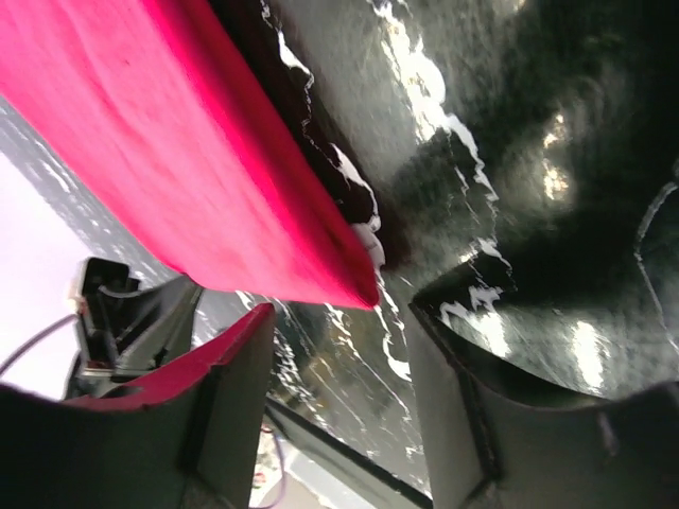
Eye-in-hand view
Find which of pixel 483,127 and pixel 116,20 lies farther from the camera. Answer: Pixel 116,20.
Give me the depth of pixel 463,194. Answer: 10.1 cm.
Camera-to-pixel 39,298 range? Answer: 67.7 cm.
